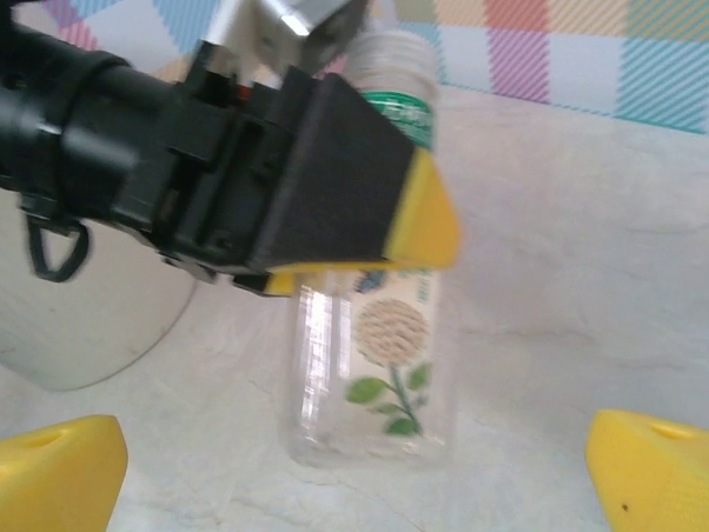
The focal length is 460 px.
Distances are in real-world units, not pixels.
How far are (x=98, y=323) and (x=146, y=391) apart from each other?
0.258 ft

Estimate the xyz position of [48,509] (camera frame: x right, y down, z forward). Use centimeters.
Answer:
(-4.7, 3.8, 7.0)

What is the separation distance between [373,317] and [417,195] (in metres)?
0.042

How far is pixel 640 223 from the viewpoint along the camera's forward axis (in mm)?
403

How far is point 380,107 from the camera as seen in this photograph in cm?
17.7

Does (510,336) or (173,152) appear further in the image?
(510,336)

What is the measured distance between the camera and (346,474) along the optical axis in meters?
0.325

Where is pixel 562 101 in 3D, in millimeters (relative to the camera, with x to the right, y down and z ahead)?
(259, -205, 576)

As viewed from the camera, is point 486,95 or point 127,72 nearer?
point 127,72

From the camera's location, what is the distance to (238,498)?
0.336 m

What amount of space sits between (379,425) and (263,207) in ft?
0.253

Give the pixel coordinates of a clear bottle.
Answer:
(382, 356)

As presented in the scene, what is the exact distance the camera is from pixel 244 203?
0.430ft

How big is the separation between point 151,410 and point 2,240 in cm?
18.7

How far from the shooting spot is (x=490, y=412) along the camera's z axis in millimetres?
326

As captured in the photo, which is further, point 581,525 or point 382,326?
point 581,525

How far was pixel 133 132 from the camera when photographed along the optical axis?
0.138 meters

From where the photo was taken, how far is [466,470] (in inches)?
11.99
